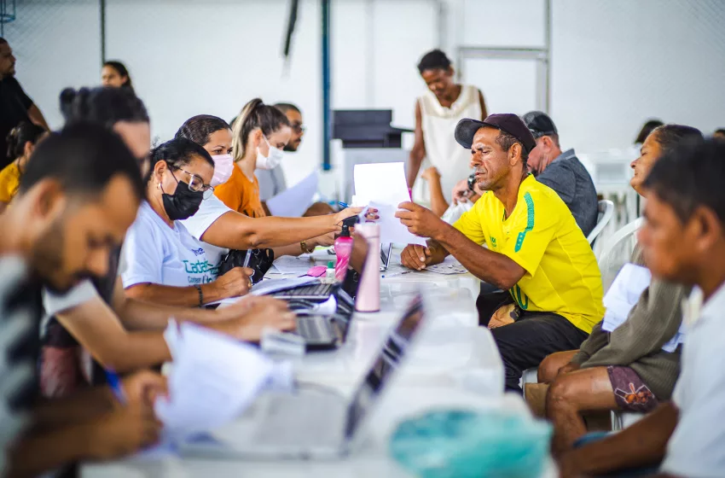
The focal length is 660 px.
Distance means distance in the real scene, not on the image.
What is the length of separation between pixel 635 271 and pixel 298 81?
670cm

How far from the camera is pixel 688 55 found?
7.87 meters

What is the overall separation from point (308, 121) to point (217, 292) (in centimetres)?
622

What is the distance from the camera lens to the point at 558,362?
88.2 inches

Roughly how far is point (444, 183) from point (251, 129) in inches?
74.4

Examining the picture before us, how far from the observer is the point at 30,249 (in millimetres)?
1030

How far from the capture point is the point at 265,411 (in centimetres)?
112

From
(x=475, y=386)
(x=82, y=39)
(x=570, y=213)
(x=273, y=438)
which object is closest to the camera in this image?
(x=273, y=438)

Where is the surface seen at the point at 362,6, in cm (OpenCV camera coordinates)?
(1, -280, 798)

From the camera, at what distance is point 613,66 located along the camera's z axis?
7.90 metres

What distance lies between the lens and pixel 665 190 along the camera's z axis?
118 centimetres

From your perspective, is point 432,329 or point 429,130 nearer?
point 432,329

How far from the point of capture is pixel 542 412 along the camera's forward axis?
225cm

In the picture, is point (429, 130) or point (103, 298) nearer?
point (103, 298)

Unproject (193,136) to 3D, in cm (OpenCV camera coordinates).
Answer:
(-72, -43, 281)

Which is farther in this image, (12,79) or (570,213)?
(12,79)

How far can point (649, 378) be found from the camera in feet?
5.87

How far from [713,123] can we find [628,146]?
1.06 metres

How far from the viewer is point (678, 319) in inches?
67.6

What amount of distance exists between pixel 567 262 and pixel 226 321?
4.85 feet

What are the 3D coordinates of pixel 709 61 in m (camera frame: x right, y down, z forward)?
(4.13, -2.11, 7.88)

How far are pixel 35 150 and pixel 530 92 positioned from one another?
7.44 m

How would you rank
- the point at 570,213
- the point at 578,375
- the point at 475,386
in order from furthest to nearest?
the point at 570,213, the point at 578,375, the point at 475,386
